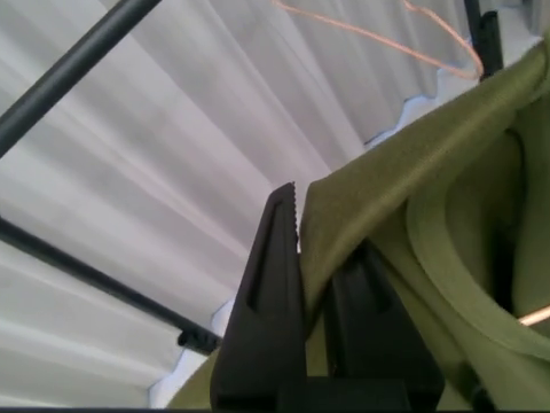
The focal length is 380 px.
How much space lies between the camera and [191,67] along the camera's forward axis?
1030 mm

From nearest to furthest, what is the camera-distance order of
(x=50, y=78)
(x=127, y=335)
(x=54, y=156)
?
(x=50, y=78) < (x=54, y=156) < (x=127, y=335)

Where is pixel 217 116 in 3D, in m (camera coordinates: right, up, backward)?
(-0.175, 0.275, -1.129)

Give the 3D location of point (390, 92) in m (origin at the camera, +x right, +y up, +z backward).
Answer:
(0.472, 0.465, -1.504)

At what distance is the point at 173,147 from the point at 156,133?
69 mm

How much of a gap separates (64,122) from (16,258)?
1.223ft

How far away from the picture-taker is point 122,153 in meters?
1.011

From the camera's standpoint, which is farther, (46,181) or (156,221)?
(156,221)

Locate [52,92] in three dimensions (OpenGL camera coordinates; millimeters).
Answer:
(-212, 109, -349)

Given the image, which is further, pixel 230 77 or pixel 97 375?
pixel 97 375

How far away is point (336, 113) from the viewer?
1.376m

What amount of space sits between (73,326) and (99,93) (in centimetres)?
71.8

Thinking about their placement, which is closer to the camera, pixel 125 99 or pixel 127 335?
pixel 125 99

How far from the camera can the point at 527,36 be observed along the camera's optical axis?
1.512 m

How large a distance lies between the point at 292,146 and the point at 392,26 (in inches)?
23.17

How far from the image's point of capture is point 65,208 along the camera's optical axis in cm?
99.3

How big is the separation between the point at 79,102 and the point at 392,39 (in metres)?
1.120

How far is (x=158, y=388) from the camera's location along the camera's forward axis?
58.03 inches

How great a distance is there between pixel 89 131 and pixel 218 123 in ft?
1.199

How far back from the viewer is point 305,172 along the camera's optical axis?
1430 millimetres

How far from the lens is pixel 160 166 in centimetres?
109.0

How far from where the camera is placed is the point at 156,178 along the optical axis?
1.093 m

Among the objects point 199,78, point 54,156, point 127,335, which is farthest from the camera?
point 127,335
